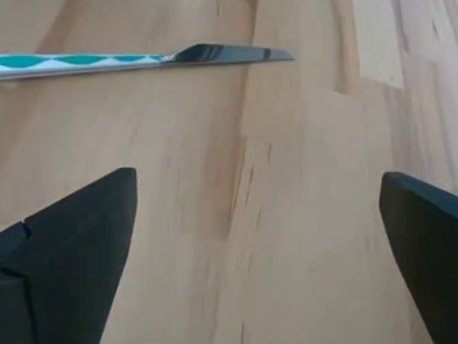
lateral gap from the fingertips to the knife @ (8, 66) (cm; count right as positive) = -14
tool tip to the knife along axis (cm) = 15
